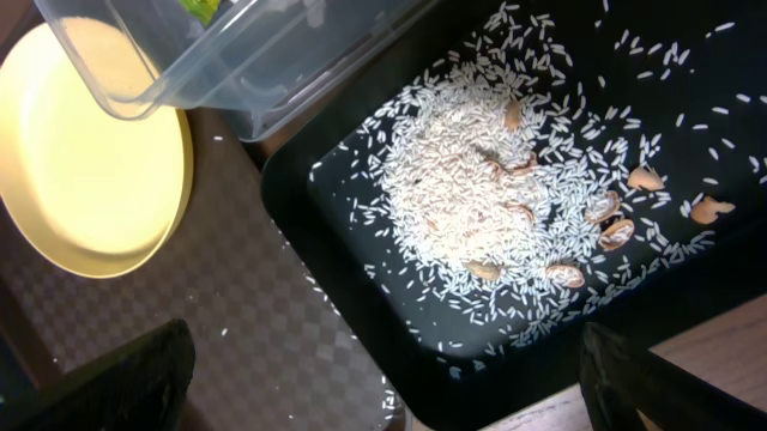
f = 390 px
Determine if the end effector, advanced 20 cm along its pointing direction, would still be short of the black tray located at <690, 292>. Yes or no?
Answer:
no
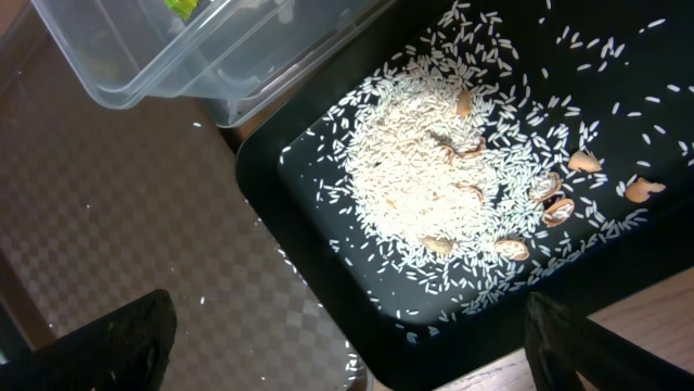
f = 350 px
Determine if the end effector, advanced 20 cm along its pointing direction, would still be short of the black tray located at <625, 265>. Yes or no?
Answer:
no
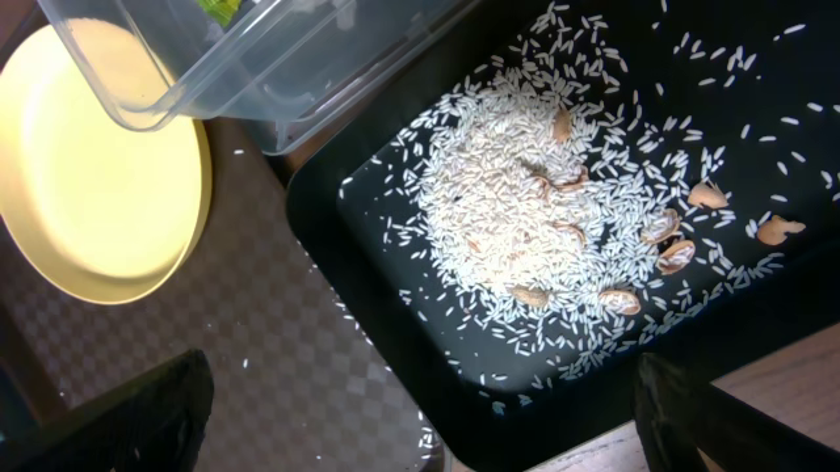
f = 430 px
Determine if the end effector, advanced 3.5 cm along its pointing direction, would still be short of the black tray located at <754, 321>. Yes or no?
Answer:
yes
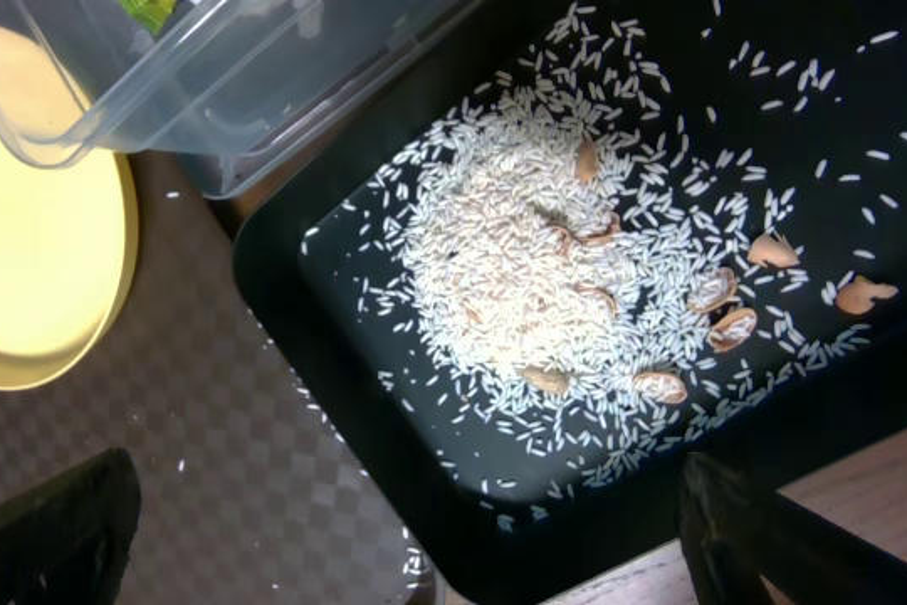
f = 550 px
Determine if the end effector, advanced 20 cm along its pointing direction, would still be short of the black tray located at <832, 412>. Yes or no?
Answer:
no
